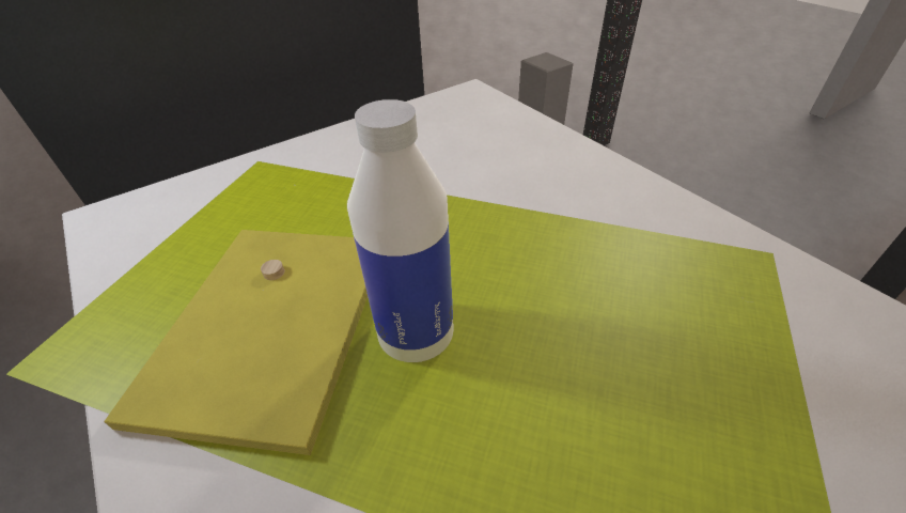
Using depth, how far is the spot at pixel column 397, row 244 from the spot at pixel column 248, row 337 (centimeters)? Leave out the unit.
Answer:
15.9
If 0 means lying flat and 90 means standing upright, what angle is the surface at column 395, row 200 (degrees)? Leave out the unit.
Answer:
66
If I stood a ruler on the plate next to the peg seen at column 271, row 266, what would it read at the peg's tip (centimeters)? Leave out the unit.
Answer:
0.7
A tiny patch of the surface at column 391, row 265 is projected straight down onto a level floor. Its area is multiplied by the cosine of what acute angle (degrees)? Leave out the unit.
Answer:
90
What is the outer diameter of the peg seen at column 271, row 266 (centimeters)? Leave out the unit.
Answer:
1.7
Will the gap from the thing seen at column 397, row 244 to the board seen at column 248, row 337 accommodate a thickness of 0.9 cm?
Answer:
yes
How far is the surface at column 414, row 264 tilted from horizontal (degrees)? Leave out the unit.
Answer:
90
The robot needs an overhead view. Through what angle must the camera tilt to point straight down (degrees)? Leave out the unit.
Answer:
46
